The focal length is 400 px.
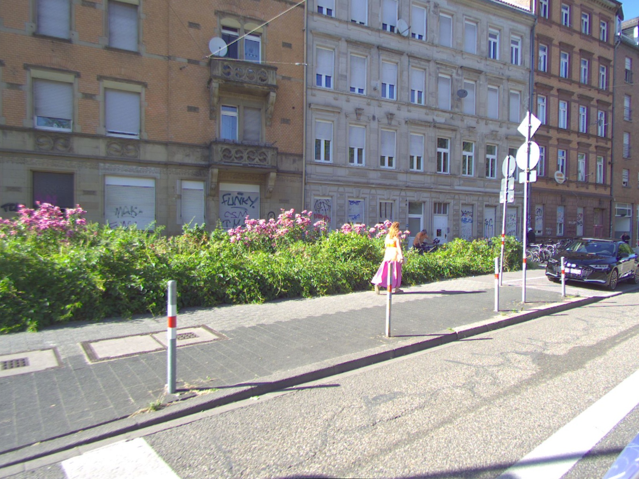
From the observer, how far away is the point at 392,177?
20748 mm

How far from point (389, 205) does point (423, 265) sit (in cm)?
957

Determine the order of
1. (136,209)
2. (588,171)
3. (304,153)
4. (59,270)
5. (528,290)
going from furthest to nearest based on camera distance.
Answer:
(588,171), (304,153), (136,209), (528,290), (59,270)

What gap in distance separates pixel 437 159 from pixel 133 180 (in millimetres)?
15296

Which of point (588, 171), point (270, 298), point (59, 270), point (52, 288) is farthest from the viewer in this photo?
point (588, 171)

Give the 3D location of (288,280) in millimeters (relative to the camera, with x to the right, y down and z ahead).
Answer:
(-661, 849, 8538)

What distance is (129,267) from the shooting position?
284 inches

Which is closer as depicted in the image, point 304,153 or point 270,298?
point 270,298

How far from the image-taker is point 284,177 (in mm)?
18497

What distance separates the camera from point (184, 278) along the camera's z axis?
7.49 m

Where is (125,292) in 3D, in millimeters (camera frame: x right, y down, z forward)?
(-3272, 859, 6855)

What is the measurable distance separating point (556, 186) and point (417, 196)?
1116cm

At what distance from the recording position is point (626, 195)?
29.0 m

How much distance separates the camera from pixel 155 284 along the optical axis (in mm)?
7361

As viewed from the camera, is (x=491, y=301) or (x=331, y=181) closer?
(x=491, y=301)

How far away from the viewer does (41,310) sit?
5.89 metres

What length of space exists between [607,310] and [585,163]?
22.4 m

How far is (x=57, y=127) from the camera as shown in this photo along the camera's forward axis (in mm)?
15449

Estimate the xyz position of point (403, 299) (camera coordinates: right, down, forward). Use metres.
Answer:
(1.79, 1.23, 8.36)

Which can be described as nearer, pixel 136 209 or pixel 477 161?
pixel 136 209

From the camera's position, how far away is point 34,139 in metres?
15.0

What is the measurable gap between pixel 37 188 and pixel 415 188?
1693 cm

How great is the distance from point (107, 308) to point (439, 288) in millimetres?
7334
